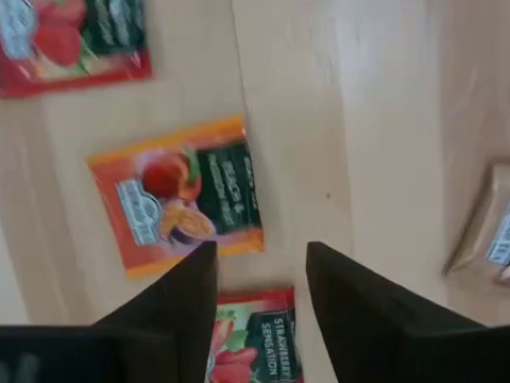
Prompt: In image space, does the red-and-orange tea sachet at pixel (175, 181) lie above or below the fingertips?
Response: above

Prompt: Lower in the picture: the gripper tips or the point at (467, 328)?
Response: the point at (467, 328)

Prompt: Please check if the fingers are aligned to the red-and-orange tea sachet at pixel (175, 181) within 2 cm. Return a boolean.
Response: false

